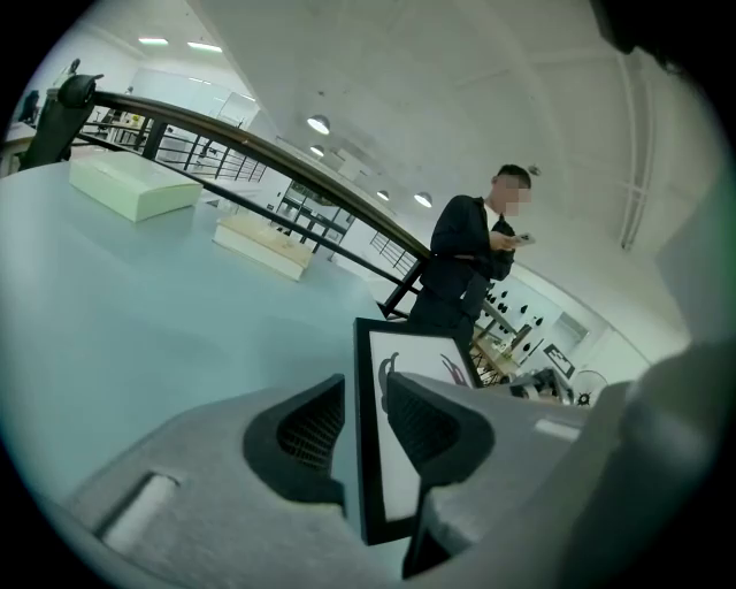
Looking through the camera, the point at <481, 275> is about thirty inches away.
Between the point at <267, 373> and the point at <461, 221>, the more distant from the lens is the point at <461, 221>.
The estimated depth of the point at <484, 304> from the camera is fifty-two inches.
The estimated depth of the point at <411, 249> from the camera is thirty-three inches.
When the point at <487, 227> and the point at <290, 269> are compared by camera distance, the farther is the point at <487, 227>.
